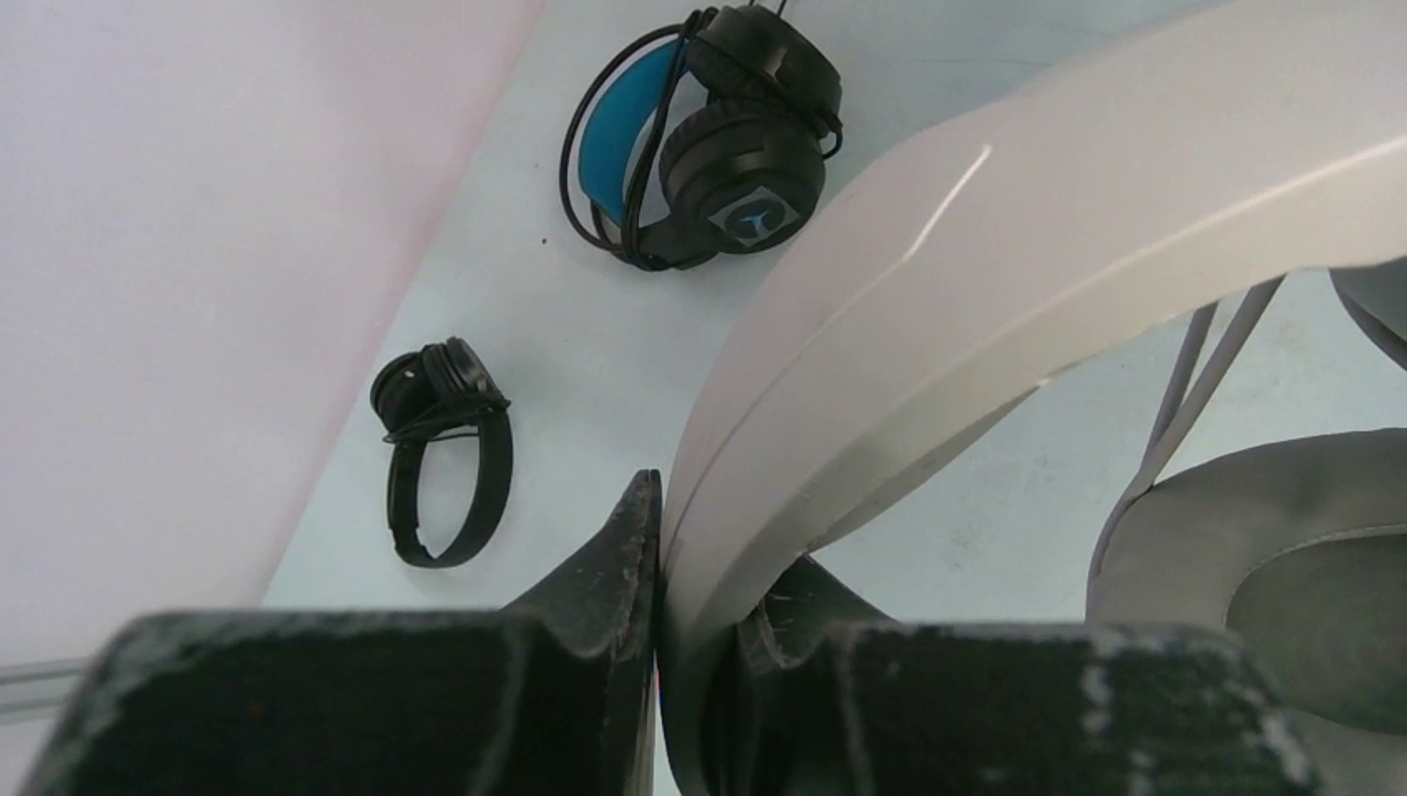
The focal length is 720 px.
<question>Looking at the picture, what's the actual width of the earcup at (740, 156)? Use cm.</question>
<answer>~9.7 centimetres</answer>
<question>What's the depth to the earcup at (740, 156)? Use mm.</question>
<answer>~402 millimetres</answer>
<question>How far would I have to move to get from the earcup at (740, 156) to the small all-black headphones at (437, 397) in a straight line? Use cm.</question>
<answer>~29.7 centimetres</answer>
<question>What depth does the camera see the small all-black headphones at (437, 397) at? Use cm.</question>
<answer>~54.2 centimetres</answer>
